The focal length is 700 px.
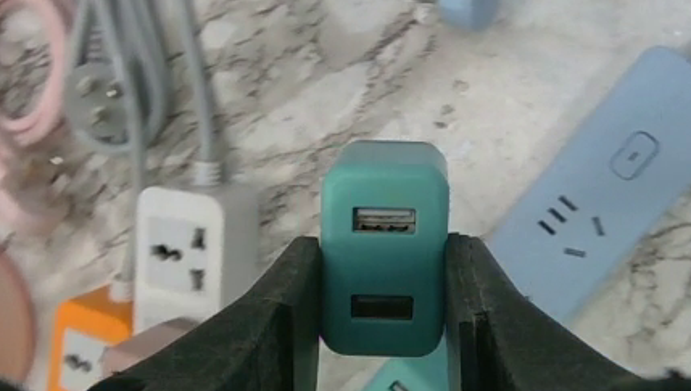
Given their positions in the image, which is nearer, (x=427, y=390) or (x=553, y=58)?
(x=427, y=390)

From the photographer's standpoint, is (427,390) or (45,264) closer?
(427,390)

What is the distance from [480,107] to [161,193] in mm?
152

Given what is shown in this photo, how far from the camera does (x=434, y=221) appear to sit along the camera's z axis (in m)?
0.138

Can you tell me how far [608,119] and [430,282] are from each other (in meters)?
0.142

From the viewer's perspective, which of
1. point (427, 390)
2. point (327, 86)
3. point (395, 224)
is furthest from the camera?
point (327, 86)

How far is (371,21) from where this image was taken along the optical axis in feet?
1.025

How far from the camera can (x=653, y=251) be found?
276 millimetres

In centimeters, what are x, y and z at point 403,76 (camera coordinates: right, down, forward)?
(2.7, -5.3, 31.0)

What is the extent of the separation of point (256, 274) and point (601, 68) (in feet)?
0.623

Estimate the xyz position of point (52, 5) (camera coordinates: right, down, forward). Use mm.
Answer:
(-143, -94, 355)

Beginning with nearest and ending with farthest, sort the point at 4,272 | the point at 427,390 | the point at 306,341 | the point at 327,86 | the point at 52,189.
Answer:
the point at 306,341 < the point at 427,390 < the point at 327,86 < the point at 52,189 < the point at 4,272

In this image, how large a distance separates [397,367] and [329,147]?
0.391 feet

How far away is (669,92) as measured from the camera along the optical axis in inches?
9.43

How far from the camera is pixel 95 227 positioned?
15.53 inches

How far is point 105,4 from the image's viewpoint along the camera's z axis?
334mm

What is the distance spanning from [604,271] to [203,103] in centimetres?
20.1

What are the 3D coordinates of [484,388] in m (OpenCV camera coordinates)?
(0.014, 0.020, 0.072)

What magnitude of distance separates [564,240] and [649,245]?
43 mm

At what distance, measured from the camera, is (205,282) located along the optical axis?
0.332m

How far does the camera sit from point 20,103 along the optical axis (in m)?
0.404

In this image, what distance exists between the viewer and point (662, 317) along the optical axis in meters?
0.278

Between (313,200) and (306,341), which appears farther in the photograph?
(313,200)
